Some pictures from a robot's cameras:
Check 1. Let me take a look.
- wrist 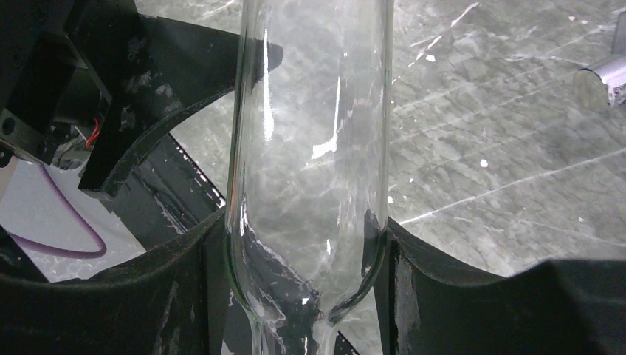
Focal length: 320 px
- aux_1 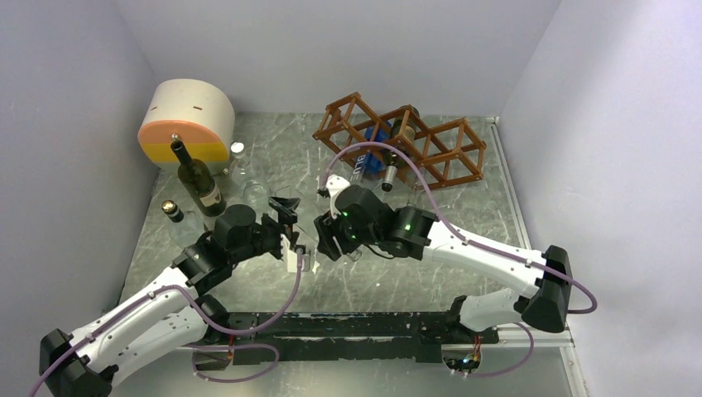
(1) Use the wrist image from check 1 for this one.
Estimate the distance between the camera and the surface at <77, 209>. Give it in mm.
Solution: I'd say 395 millimetres.
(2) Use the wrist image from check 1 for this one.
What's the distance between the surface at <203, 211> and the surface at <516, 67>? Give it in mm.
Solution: They're about 351 millimetres apart.
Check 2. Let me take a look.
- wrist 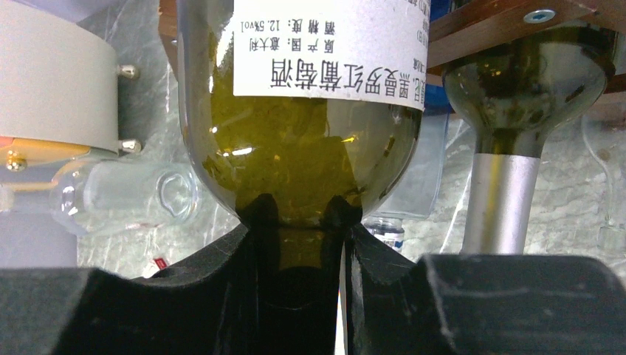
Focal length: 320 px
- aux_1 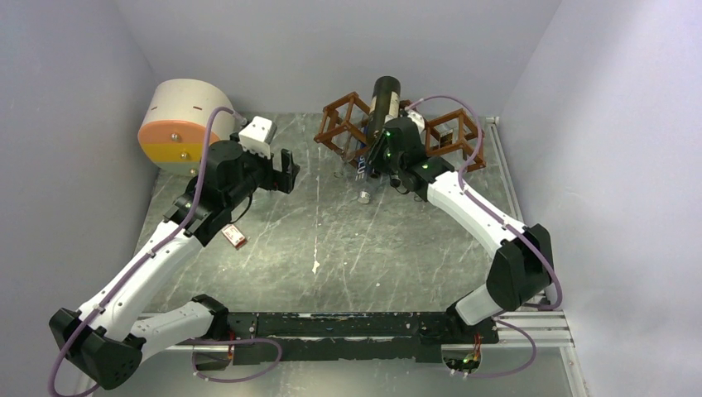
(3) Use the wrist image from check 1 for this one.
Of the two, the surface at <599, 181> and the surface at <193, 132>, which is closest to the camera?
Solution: The surface at <599, 181>, I think.
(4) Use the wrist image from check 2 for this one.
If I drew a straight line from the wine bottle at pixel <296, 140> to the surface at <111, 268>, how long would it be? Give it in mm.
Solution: ~632 millimetres
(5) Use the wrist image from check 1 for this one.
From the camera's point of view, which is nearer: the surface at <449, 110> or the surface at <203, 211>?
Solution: The closer one is the surface at <449, 110>.
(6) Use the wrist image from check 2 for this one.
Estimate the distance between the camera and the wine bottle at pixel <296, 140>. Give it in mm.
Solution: The wine bottle at pixel <296, 140> sits about 87 millimetres away.
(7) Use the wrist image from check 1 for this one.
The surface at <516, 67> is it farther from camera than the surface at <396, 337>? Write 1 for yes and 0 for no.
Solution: 1
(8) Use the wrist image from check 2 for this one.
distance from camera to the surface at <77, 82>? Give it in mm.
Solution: Roughly 428 millimetres from the viewpoint.
